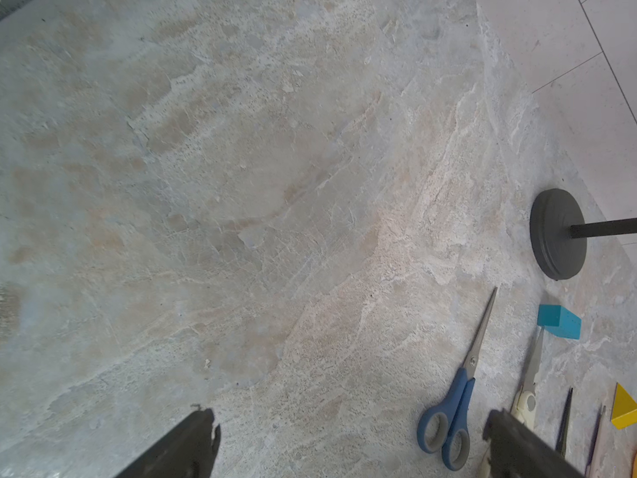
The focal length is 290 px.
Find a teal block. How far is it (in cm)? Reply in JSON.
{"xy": [562, 323], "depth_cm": 33.8}
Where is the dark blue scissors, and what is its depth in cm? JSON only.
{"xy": [449, 412], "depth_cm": 26.2}
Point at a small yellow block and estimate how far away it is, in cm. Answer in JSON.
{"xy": [626, 414], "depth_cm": 42.2}
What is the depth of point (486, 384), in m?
0.301
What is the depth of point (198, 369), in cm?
17.6
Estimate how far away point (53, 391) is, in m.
0.144
